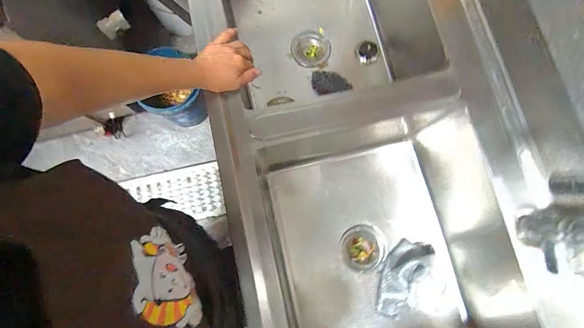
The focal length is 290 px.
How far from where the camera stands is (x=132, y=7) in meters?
1.049

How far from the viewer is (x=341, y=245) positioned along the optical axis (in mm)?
732

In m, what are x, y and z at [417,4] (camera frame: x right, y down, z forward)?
(0.335, -0.427, 0.766)

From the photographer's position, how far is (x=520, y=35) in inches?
19.63

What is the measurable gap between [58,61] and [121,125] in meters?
1.054

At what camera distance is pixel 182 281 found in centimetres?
27.2

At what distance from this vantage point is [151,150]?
1.279 metres

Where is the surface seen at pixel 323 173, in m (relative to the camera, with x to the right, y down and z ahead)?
(0.083, 0.025, 0.743)

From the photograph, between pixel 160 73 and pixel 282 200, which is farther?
pixel 282 200

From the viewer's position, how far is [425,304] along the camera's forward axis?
0.709 metres

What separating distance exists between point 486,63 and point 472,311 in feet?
1.738

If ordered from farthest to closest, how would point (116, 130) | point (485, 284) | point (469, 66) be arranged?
1. point (116, 130)
2. point (485, 284)
3. point (469, 66)

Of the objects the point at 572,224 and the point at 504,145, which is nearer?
the point at 572,224

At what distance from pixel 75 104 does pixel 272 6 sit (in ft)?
2.139

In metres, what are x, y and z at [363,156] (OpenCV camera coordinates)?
(0.187, -0.019, 0.750)

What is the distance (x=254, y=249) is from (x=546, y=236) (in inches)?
20.76

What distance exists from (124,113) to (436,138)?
1158 mm

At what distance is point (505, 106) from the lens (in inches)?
20.27

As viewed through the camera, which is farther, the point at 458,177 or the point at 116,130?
the point at 116,130

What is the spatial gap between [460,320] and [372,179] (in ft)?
1.305

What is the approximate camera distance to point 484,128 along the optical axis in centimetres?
55.0

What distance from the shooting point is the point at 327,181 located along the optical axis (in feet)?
2.442

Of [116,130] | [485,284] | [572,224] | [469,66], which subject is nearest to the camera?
[572,224]
